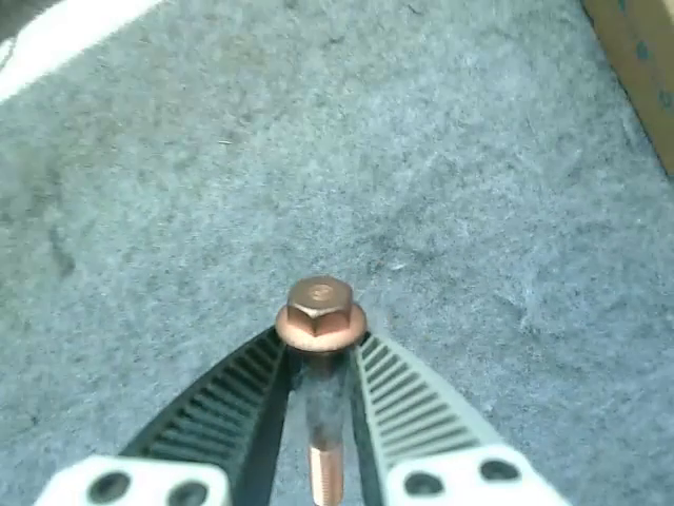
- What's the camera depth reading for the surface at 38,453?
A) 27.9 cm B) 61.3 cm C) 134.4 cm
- A) 27.9 cm
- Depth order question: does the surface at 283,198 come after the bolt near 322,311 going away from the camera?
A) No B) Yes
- B) Yes
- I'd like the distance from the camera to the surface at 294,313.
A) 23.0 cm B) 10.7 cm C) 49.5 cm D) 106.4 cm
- B) 10.7 cm
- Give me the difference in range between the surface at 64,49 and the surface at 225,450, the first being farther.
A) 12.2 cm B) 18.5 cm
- B) 18.5 cm
